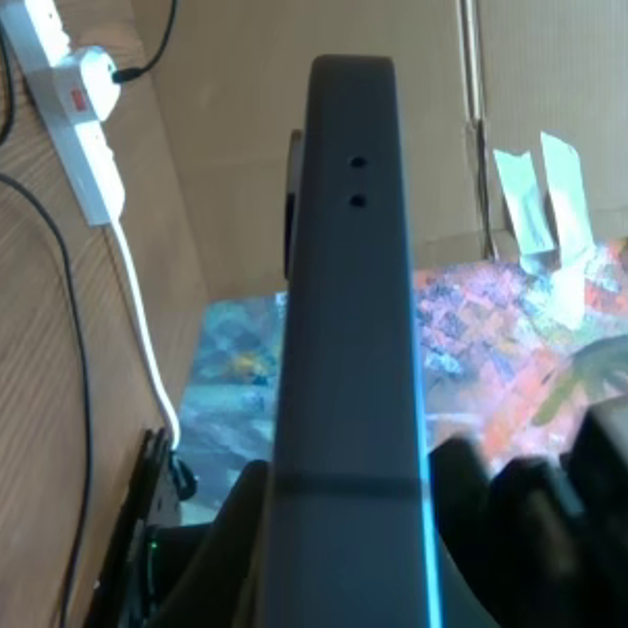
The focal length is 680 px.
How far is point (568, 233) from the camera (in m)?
1.024
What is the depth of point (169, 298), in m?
0.833
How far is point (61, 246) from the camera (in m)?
0.537
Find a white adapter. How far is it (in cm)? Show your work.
Pixel: (69, 75)
Opposite edges: (41, 114), (116, 83)
Size in pixels = √((116 - 41)² + (114 - 83)²) = 81 px
Physical size ≈ 6.4 cm
Depth = focal length · physical size / size in pixels = 680 · 6.4 / 81 = 53.7 cm
